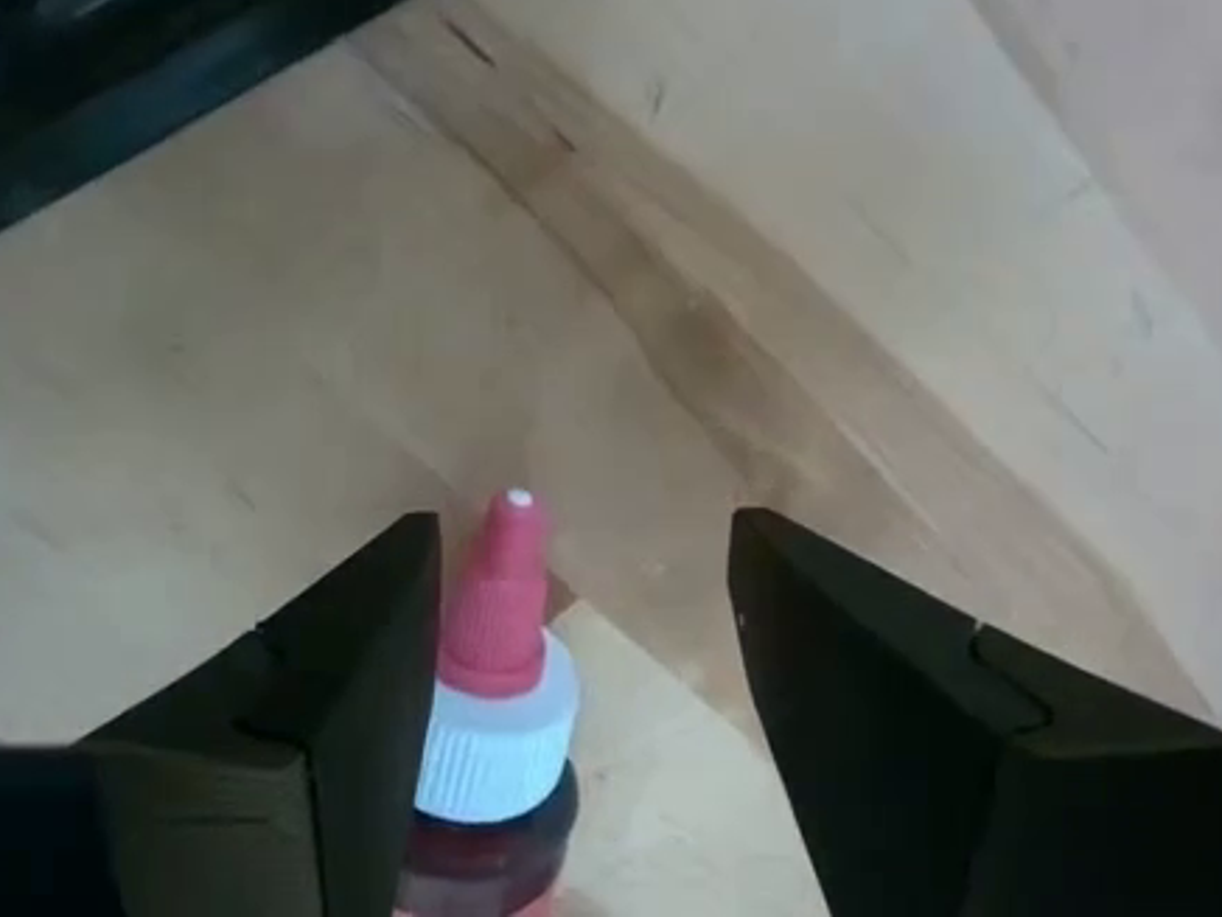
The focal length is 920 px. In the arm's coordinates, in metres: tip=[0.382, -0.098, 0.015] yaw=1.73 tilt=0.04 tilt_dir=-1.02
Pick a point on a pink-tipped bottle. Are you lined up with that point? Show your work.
Pink-tipped bottle: at (477, 722)
Going straight down, the gripper lands at: (600, 478)
Error right in the image ≈ -0.016 m
Error up in the image ≈ -0.025 m
Image right, in the arm's axes = (cos(yaw), sin(yaw)) = (cos(1.73), sin(1.73)) = (-0.159, 0.987)
Image up, in the arm's axes = (-sin(yaw), cos(yaw)) = (-0.987, -0.159)
Move = error right × image right + error up × image up = -0.016 × (-0.159, 0.987) + (-0.025) × (-0.987, -0.159) = (0.027, -0.012) m
Goal = tip + move = (0.382, -0.098) + (0.027, -0.012) = (0.409, -0.110) m
Length of the move = √(0.027² + (-0.012)²) = 0.030 m
Lined up (within 0.02 m)? 0.030 ≥ 0.02, so no
